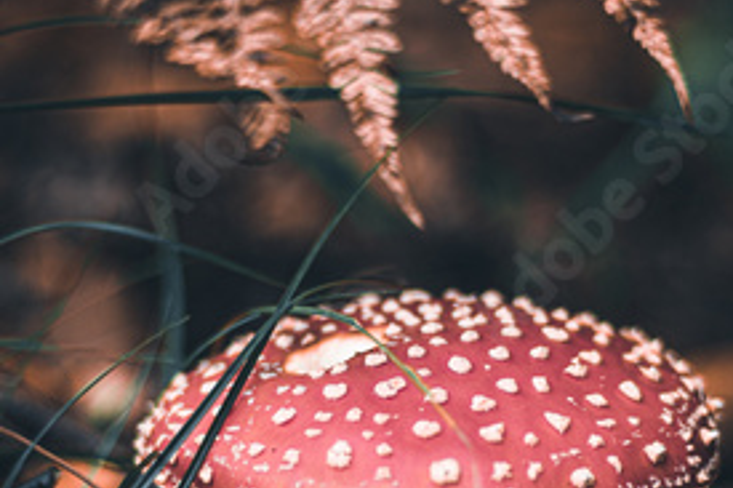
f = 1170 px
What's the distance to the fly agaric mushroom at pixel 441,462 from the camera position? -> 22.0 cm
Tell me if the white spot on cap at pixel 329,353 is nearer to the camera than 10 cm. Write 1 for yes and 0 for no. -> 0
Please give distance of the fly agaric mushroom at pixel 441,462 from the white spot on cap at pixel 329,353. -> 4.6 cm
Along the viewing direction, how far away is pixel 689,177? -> 33.6 cm
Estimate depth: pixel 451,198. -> 34.1 cm
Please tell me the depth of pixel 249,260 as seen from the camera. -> 34.6 cm
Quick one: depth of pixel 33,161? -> 32.9 cm
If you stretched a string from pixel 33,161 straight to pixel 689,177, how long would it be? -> 18.7 cm
